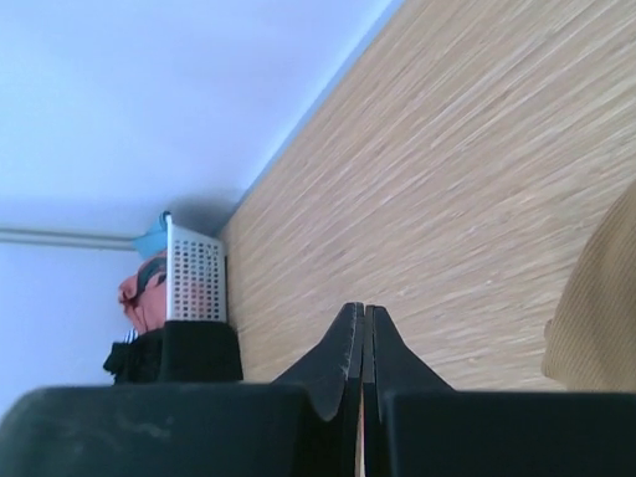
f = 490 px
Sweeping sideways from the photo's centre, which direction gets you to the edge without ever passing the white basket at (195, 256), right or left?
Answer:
Right.
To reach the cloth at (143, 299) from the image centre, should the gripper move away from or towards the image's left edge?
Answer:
Towards.
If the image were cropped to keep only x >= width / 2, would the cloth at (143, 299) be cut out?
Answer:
Yes.
